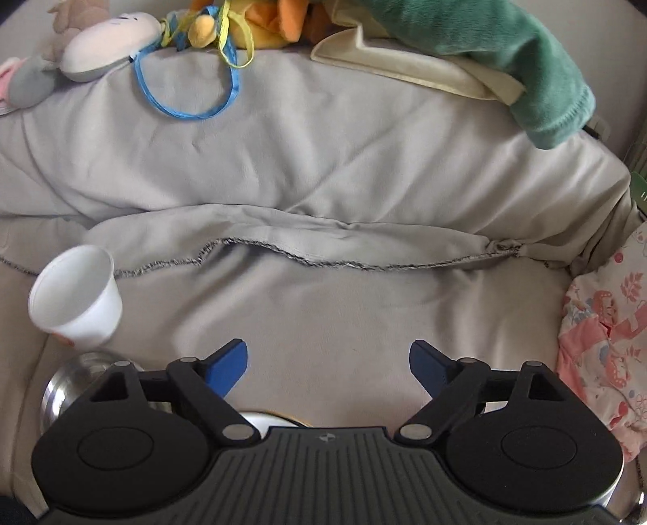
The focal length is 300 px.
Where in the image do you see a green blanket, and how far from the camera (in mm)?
[505, 53], 240 mm

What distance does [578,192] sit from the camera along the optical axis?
1.383 ft

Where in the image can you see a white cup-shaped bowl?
[77,301]

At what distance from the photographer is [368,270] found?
435 millimetres

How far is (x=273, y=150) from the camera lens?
398mm

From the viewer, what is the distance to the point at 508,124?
1.182 feet

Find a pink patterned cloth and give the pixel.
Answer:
(607,330)

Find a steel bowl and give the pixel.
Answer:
(67, 382)

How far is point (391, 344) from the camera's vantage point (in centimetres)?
36.2

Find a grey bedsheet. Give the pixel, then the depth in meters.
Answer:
[323,306], 0.388 meters

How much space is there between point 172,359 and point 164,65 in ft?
1.318

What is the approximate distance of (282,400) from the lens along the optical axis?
0.303 m

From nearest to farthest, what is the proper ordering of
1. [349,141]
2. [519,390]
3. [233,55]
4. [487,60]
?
[519,390]
[487,60]
[233,55]
[349,141]

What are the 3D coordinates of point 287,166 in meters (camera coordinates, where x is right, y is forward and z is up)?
(-0.058, 0.414, 0.153)

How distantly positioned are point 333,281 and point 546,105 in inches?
15.32

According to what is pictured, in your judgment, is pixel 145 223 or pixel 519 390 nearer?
pixel 519 390

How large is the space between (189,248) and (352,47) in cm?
35.8

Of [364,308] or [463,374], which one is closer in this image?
[463,374]

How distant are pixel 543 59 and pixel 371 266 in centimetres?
38.3

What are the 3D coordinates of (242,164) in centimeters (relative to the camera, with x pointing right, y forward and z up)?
(-12.6, 41.3, 16.0)

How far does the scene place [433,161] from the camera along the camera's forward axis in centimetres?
41.3

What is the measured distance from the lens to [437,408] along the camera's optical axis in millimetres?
65
